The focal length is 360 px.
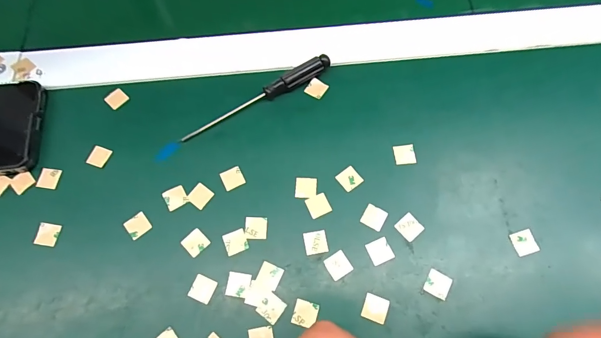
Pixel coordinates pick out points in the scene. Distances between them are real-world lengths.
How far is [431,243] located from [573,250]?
0.095 metres

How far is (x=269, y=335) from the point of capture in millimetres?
230

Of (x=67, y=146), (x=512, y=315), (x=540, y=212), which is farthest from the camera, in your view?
(x=67, y=146)

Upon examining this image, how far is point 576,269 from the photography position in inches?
9.39

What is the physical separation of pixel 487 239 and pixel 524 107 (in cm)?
11.6

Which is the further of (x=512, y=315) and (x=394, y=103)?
(x=394, y=103)

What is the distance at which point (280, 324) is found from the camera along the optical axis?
232 mm

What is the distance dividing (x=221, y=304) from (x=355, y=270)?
0.093 metres

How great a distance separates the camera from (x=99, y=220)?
258mm

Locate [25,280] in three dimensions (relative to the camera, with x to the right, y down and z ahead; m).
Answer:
(-0.188, 0.076, 0.243)

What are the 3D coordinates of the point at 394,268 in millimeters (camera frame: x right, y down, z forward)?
(64, 68, 242)

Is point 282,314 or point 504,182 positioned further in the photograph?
point 504,182

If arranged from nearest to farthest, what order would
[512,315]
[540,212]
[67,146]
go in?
[512,315], [540,212], [67,146]

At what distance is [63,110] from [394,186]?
10.74 inches

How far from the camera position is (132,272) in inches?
9.73

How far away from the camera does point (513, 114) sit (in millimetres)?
283

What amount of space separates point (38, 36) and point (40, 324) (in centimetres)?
27.4

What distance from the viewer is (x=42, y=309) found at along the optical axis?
0.239 metres

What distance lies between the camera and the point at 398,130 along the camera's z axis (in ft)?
0.914

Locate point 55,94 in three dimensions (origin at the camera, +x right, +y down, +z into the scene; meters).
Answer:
(-0.204, -0.062, 0.296)

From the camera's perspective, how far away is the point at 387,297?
0.236 m

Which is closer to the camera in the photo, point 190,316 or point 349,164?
point 190,316

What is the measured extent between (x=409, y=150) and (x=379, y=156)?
0.078 feet
